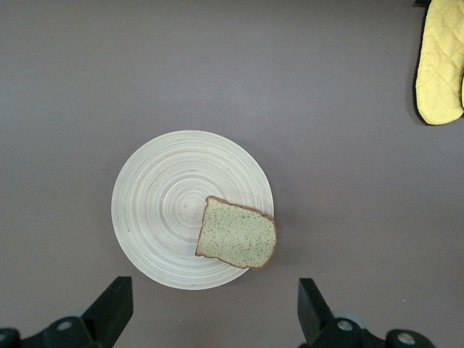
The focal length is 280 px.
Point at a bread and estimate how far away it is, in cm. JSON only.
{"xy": [237, 235], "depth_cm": 50.9}
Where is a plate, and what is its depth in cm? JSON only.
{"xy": [164, 181], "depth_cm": 53.5}
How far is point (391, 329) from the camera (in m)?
0.568
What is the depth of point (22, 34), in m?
0.521
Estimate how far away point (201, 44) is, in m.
0.520
